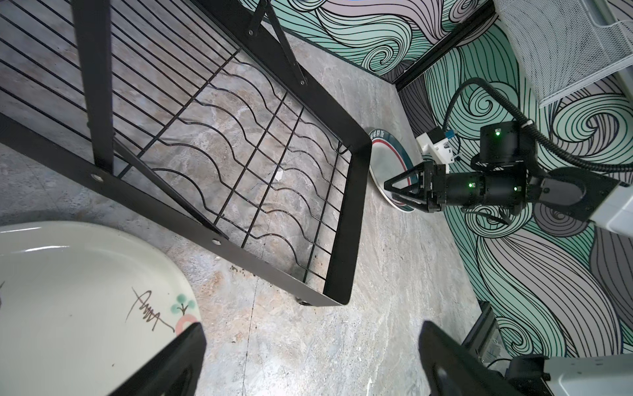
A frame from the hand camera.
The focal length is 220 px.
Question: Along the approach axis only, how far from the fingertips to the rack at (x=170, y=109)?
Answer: 21.8 centimeters

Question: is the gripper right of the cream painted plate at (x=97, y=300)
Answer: yep

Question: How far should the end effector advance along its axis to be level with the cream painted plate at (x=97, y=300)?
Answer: 6.9 centimeters

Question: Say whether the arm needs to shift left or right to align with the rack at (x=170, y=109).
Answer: left

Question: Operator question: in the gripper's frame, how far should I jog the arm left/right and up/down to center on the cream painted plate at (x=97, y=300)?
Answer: 17.4 centimeters left / 5.9 centimeters down

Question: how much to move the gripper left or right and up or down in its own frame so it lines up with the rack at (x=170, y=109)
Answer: 16.3 centimeters left / 6.3 centimeters up

